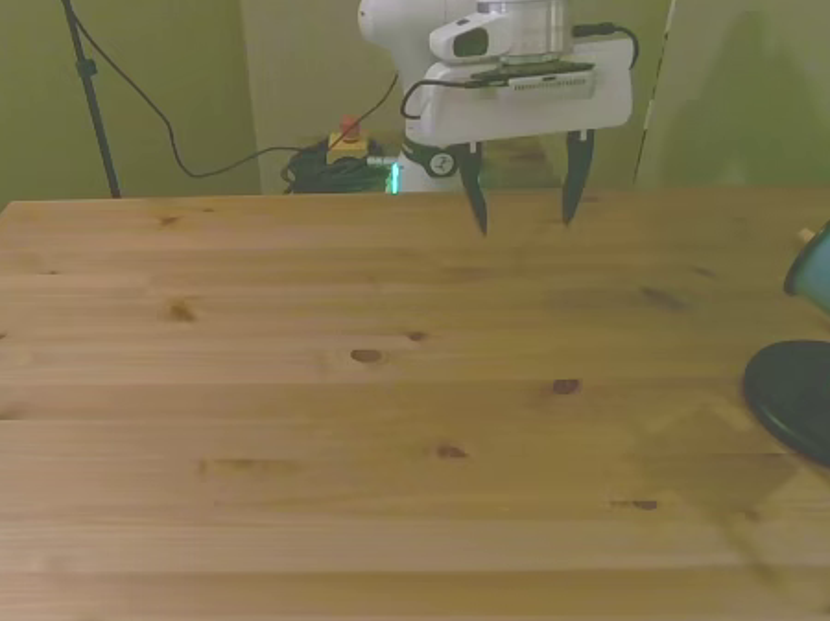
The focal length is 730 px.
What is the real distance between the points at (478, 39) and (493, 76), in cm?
4.1
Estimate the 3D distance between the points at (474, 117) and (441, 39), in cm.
7.8
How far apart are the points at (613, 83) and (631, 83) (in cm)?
1.8
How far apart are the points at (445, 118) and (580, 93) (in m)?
0.127
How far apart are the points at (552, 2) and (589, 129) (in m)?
0.135
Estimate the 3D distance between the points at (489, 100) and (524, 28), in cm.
7.3
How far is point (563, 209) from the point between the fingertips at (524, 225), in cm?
4.2
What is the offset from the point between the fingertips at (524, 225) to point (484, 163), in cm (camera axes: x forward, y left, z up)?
-3.7, 4.9, 6.0
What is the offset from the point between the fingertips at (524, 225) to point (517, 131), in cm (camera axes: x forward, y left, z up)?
-5.4, 2.1, 8.7
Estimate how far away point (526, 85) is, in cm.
67.3
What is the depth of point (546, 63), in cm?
65.5
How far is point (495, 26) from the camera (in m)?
0.633
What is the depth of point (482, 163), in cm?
70.2
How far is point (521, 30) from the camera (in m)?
0.630
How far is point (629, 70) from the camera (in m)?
0.671
